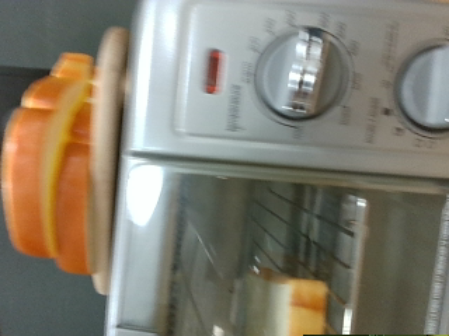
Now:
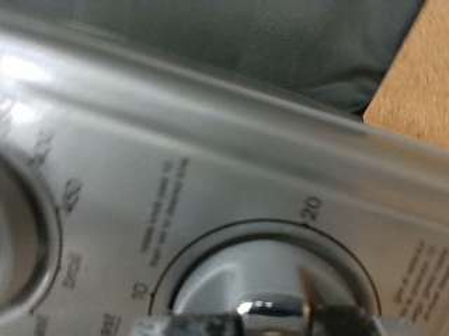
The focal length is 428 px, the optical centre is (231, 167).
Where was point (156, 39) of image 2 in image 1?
hidden
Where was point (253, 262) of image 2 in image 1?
[430, 53]
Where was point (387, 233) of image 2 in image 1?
out of view
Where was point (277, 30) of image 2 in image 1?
hidden
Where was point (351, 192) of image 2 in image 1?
out of view
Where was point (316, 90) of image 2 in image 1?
hidden
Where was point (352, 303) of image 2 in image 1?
out of view
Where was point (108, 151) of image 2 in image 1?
[362, 24]
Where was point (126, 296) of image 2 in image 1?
[378, 86]
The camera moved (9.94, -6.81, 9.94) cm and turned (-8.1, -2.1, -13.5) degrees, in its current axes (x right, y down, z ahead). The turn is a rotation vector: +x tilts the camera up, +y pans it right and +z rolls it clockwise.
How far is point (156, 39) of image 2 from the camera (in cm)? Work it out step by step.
Same point in image 1: hidden, so can't triangulate
Depth ≈ 33.1 cm
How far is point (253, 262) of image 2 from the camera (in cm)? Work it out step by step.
Same point in image 1: (430, 53)
Lens distortion: small
With the camera's turn undone = (430, 53) rotated by (8.1, 2.1, 13.5) degrees = (488, 39)
Shift in x = 488 − 253 = 235 px
Pixels from centre = 488 − 231 = 257 px
Depth = (focal length × move right − pixels from centre × move ahead) / shift = (428 × 9.94 − 257 × 9.94) / 235 = (4254.32 − 2554.58) / 235 = 1699.74 / 235 = 7.2 cm
